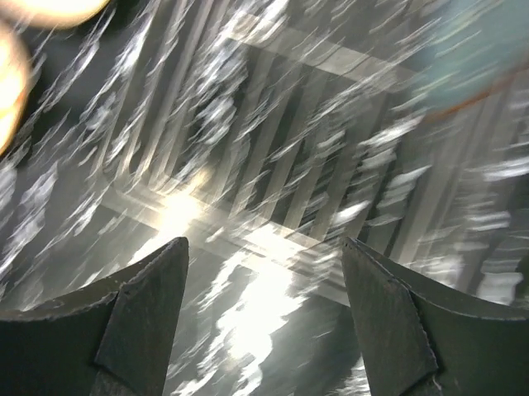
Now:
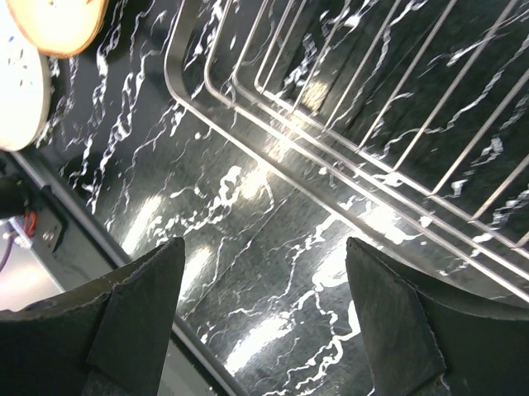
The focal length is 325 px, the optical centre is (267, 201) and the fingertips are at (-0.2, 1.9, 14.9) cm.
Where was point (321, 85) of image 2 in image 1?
[209, 172]
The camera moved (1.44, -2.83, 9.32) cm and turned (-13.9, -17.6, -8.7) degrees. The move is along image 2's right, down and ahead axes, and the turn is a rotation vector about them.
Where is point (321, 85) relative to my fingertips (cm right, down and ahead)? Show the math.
Match in image 1: (209, 172)
Lens distortion: small
Corrected for the turn = (209, 172) rotated by (13.9, 17.6, 8.7) degrees = (321, 88)
Shift in y = 88 - 85 = 3 px, too small to triangulate
Depth ~ 26.5 cm
Right of the camera = (x - centre x) * depth / focal length = (321 - 267) * 26.5 / 325 = 4.4 cm
Down from the camera = (y - centre y) * depth / focal length = (85 - 201) * 26.5 / 325 = -9.5 cm
Offset = (right, down, depth) - fingertips = (4.4, -9.5, 26.5) - (-0.2, 1.9, 14.9) = (4.6, -11.4, 11.6) cm
Between the fingers? no
